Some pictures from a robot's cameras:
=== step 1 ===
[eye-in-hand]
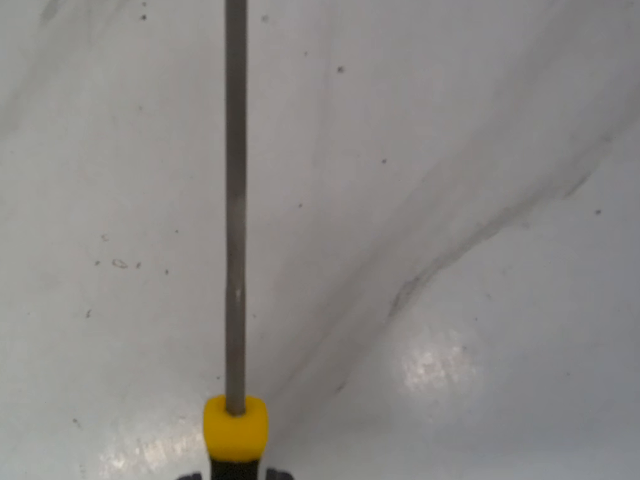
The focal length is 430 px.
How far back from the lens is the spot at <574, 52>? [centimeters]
Approximately 10 centimetres
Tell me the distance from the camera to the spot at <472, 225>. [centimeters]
Approximately 11 centimetres
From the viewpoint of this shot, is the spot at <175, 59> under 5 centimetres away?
Nope
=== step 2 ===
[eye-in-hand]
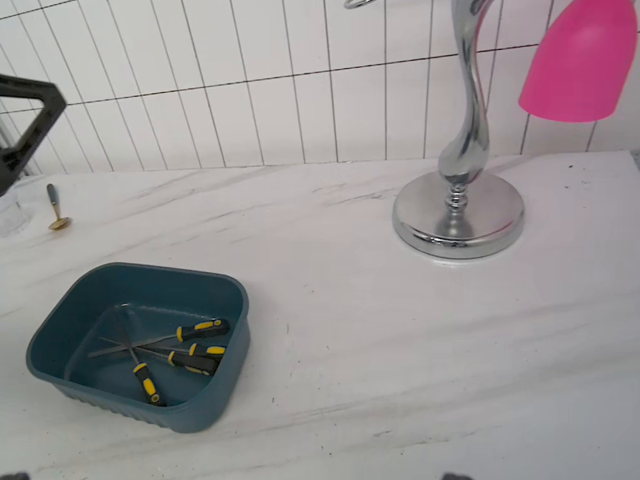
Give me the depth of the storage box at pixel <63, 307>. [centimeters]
Approximately 47 centimetres
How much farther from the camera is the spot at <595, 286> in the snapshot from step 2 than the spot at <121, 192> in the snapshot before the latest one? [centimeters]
40 centimetres
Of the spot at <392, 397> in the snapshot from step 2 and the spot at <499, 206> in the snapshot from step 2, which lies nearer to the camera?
The spot at <392, 397> in the snapshot from step 2
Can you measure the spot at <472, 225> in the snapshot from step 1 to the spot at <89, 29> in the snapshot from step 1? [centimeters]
Approximately 10 centimetres
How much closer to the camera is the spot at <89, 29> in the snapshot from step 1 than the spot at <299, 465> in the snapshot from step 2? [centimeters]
29 centimetres
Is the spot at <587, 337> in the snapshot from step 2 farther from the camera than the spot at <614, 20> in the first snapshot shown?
Yep
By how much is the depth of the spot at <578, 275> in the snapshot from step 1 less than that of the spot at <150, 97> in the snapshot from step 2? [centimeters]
62 centimetres
